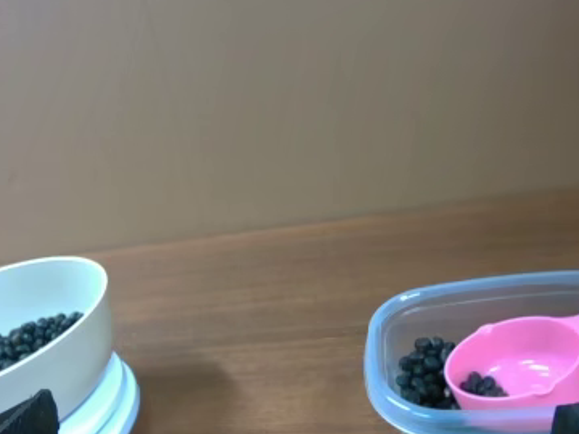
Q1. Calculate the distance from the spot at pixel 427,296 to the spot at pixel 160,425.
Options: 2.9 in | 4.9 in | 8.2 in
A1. 8.2 in

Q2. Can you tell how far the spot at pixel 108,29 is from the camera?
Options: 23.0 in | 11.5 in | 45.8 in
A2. 23.0 in

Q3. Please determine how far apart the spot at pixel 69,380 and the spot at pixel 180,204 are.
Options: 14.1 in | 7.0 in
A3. 14.1 in

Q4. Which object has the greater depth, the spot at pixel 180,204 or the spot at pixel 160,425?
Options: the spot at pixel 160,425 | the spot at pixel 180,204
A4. the spot at pixel 180,204

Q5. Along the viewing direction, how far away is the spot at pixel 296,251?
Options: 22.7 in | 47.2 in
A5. 22.7 in

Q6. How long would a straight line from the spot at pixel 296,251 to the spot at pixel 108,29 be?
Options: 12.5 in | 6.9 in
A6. 12.5 in

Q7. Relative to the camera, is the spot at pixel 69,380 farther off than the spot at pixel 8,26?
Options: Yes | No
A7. No

